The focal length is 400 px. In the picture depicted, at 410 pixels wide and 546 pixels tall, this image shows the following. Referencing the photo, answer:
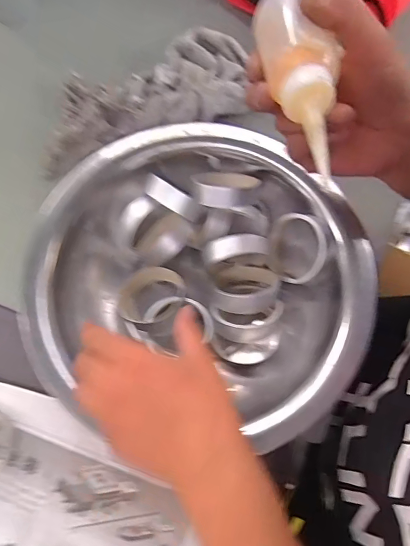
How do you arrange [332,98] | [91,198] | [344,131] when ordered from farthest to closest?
[91,198], [344,131], [332,98]

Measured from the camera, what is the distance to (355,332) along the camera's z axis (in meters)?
0.353

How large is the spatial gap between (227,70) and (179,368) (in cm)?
36.5

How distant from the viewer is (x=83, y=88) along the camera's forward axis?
1.583 feet

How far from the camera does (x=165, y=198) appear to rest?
14.52 inches

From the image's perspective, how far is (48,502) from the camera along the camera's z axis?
354 millimetres

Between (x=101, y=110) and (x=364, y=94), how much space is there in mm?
301

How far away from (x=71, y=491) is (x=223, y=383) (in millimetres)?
200

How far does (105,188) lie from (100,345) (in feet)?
0.595

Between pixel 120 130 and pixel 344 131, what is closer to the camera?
pixel 344 131

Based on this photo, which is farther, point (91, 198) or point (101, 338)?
point (91, 198)

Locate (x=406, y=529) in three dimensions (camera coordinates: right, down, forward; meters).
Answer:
(0.129, 0.166, 0.255)

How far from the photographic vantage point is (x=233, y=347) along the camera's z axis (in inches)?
15.62

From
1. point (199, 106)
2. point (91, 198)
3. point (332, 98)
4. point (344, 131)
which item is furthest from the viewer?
point (199, 106)

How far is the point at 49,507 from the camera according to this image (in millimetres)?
353

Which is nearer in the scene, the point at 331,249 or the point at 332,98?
the point at 332,98

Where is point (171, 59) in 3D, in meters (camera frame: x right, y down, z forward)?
(-0.040, -0.245, 0.481)

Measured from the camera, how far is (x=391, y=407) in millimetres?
313

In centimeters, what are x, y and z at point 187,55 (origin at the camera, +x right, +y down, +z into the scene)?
(-2.2, -24.9, 48.1)

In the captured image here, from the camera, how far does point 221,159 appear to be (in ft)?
1.367

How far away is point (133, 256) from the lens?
16.38 inches

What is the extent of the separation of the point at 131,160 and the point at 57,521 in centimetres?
35.3

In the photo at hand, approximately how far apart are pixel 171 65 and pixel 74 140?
0.467ft
